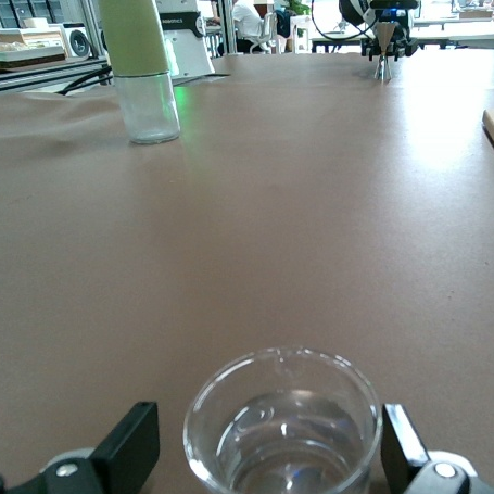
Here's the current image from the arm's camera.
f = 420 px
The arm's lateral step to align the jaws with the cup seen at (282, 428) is 0.004 m right.
